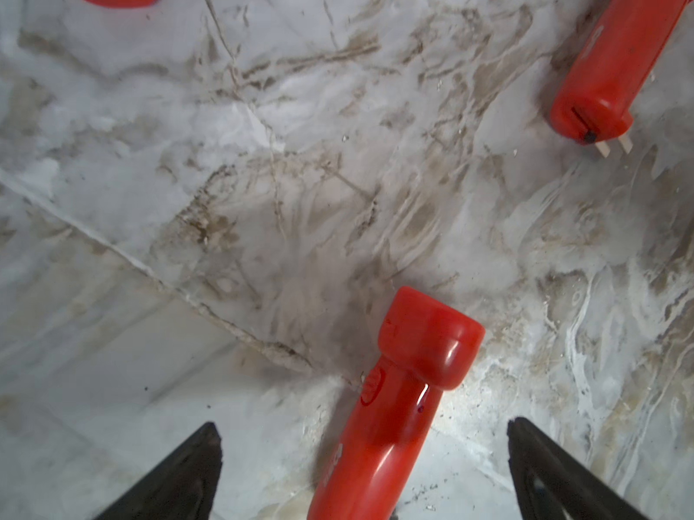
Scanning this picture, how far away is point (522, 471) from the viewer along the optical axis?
0.266 feet

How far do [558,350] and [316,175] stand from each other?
173 mm

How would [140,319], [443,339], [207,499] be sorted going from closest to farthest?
[207,499], [443,339], [140,319]

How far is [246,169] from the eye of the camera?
0.523ft

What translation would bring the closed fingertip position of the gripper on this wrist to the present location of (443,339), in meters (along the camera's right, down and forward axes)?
(0.035, -0.022, 0.026)

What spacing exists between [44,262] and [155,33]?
121mm

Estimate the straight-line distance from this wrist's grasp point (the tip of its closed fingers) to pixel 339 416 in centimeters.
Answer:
6.9

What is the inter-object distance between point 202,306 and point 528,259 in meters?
0.186

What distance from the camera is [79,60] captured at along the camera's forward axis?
0.512 ft

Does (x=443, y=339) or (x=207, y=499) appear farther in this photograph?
(x=443, y=339)

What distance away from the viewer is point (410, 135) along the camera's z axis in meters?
0.168

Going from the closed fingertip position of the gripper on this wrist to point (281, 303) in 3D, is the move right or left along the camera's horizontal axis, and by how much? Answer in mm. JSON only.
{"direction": "left", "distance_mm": 40}

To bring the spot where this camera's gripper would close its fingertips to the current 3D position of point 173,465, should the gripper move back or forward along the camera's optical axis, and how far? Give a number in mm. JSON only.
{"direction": "back", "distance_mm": 19}

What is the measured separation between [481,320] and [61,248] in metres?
0.222

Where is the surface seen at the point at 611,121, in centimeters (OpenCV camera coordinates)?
(13.9, -6.8, 14.8)

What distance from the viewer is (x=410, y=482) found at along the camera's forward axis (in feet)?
0.516

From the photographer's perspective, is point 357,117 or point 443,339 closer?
point 443,339

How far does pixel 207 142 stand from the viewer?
0.520 feet

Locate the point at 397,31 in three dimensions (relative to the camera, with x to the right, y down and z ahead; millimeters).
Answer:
(30, -123, 171)

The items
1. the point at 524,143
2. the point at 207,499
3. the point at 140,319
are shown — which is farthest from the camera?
the point at 524,143

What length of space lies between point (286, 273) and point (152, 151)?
0.292ft

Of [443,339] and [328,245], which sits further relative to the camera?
[328,245]

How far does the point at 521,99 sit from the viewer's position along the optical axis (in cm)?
17.5

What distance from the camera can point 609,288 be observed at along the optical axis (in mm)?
173

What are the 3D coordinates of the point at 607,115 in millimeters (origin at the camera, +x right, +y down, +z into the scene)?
(136, -71, 147)

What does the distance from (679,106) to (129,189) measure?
33.6 centimetres

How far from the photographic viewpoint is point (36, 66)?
0.154m
